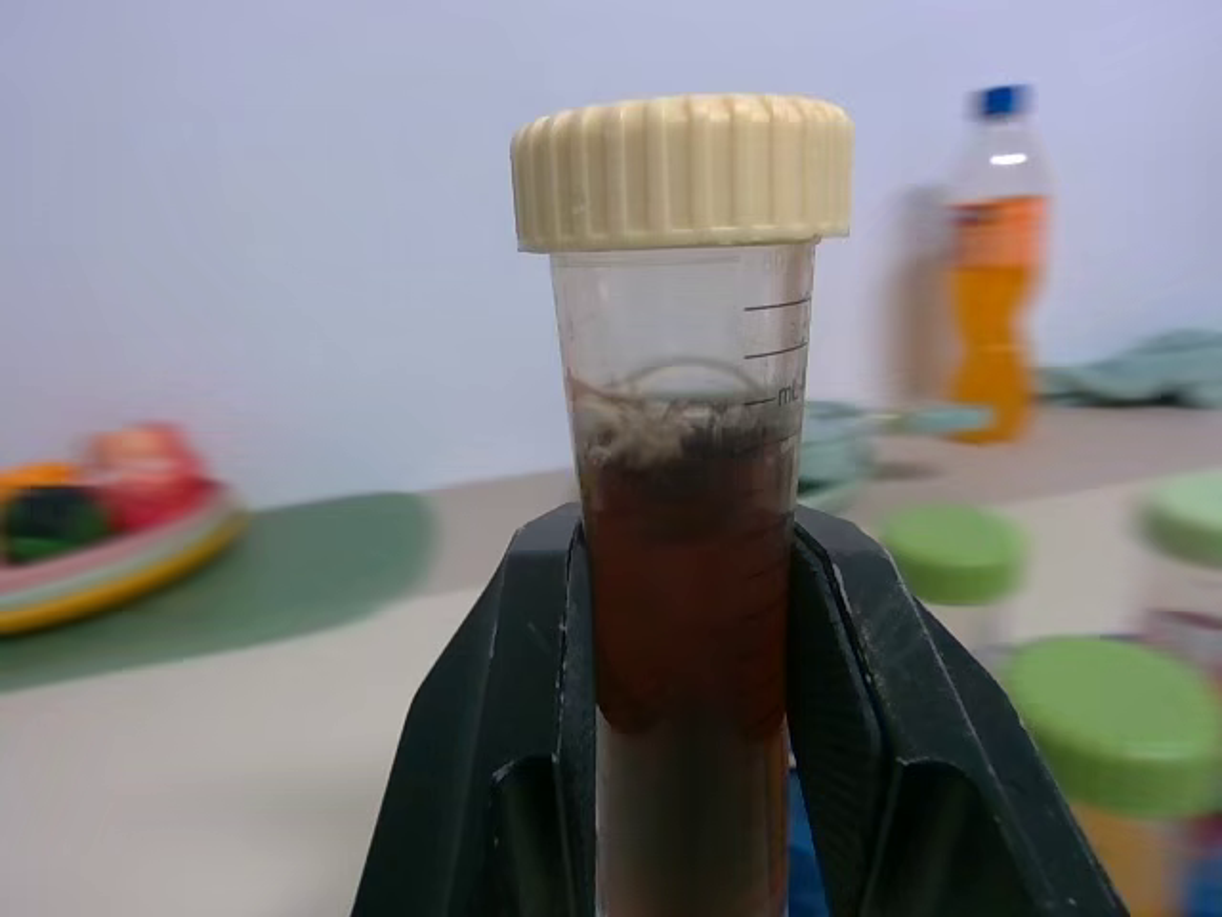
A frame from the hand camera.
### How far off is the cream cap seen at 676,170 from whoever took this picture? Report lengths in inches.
roughly 2.5 inches

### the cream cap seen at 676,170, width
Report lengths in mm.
roughly 12 millimeters

